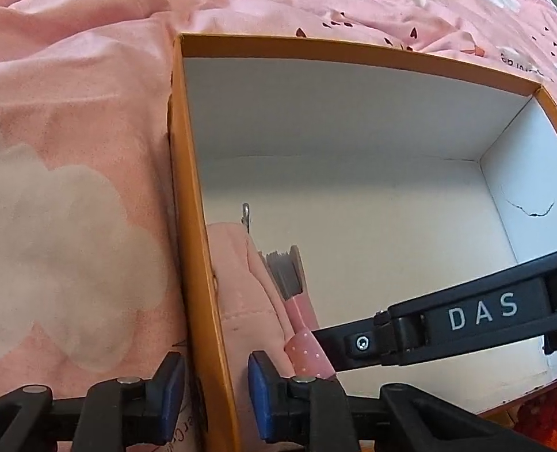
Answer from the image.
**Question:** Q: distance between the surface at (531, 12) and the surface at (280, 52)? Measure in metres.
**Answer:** Just about 1.112m.

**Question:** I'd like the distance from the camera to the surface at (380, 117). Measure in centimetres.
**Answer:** 31.5cm or so.

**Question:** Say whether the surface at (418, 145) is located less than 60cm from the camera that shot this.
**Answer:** yep

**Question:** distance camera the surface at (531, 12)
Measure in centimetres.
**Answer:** I'd estimate 93.1cm.

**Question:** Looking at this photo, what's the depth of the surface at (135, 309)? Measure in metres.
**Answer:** Its depth is about 0.190m.

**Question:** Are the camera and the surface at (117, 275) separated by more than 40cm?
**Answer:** nope

